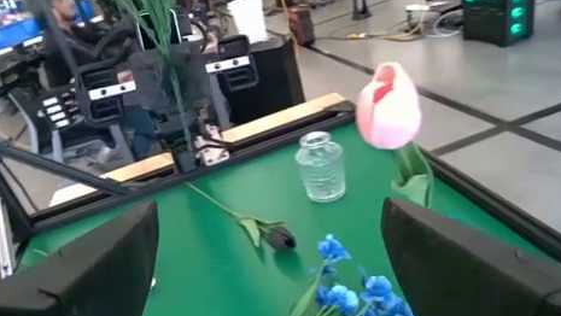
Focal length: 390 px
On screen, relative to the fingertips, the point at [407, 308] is lower.
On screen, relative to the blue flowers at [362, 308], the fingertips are higher.
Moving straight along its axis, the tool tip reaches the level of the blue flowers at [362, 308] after 22.3 centimeters.
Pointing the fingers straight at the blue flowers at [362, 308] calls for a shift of 12.6 centimeters right and 23.5 centimeters down.
